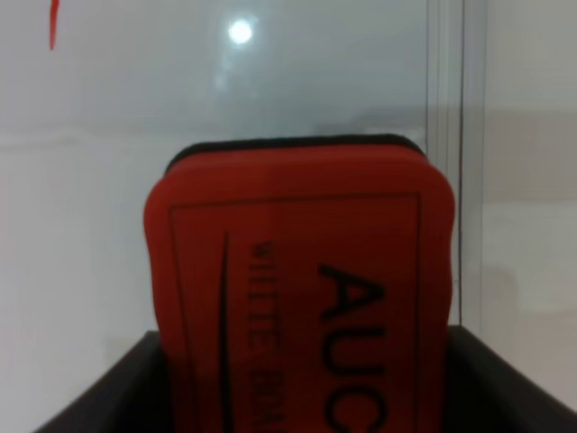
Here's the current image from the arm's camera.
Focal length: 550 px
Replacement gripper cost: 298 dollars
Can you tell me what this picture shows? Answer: A red block with black lettering is held between dark gripper fingers in front of a pale, shiny surface with a small red mark near the top.
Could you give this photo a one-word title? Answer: Eraser
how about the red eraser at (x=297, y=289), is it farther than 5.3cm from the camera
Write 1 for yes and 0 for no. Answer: 1
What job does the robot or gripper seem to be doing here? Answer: Wiping a whiteboard
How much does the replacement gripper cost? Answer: The replacement gripper costs 298 dollars.
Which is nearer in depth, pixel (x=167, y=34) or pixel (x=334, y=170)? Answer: Pixel (x=334, y=170)
